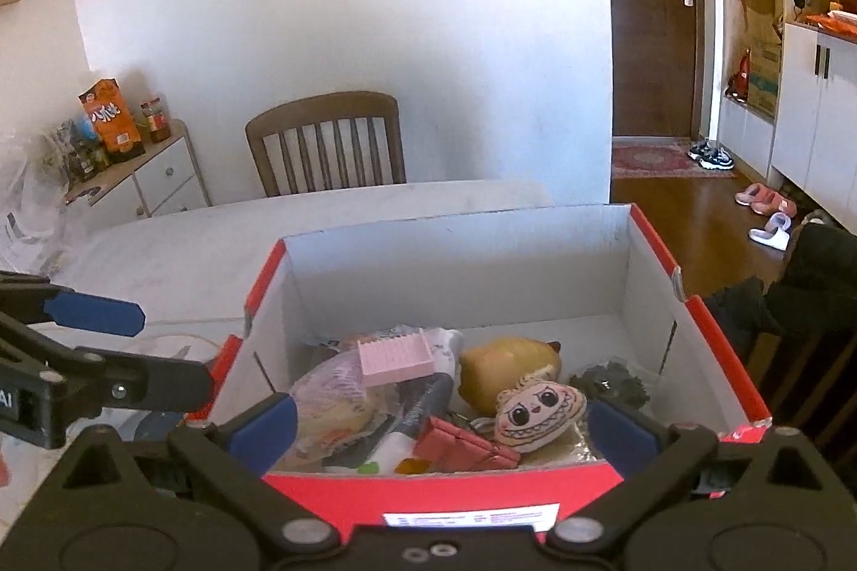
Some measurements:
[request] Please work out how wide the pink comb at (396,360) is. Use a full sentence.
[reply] The estimated width of the pink comb at (396,360) is 4.5 cm.
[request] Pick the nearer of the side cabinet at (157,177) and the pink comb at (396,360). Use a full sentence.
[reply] Of the side cabinet at (157,177) and the pink comb at (396,360), the one in front from the camera's view is the pink comb.
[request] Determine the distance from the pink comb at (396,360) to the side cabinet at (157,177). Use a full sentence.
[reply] A straight line from the pink comb at (396,360) to the side cabinet at (157,177) would be 120.5 cm long.
